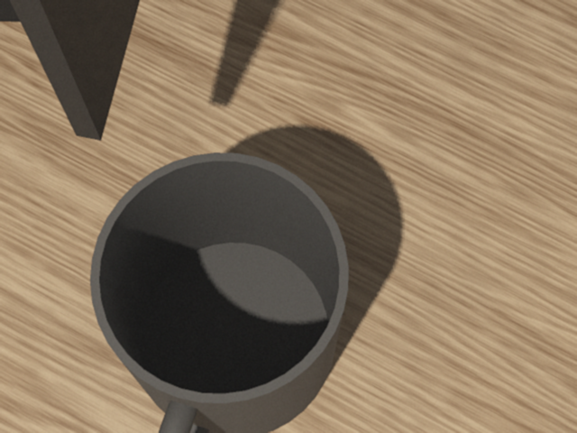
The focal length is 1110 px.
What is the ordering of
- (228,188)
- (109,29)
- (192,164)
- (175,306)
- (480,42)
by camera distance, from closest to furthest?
1. (109,29)
2. (192,164)
3. (228,188)
4. (175,306)
5. (480,42)

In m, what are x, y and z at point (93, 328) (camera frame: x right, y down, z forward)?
(-0.082, 0.047, 0.466)

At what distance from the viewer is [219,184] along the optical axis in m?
0.401

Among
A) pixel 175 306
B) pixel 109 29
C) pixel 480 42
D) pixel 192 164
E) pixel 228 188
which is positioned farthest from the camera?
pixel 480 42

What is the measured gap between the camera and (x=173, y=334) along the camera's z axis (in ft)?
1.512

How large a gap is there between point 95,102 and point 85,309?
15.9cm

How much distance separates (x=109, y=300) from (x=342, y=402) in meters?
0.120

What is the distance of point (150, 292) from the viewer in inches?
18.36

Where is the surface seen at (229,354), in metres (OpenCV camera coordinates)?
(-0.024, 0.057, 0.458)

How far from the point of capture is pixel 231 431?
427 millimetres

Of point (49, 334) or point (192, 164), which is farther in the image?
point (49, 334)

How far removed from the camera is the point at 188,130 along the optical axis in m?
0.493

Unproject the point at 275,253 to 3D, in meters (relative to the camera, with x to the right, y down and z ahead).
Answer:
(-0.006, 0.016, 0.471)

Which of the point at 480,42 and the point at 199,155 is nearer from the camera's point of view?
the point at 199,155

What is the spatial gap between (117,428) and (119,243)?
0.102m

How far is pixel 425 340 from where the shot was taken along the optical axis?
0.464 meters

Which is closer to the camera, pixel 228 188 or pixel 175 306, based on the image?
pixel 228 188

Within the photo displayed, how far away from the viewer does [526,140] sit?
19.34 inches

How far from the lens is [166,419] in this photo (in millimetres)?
366

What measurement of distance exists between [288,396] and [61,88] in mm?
137

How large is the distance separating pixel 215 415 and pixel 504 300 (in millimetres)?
149

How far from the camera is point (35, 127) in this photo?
1.617 feet

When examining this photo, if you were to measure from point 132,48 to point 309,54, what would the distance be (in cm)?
8.0
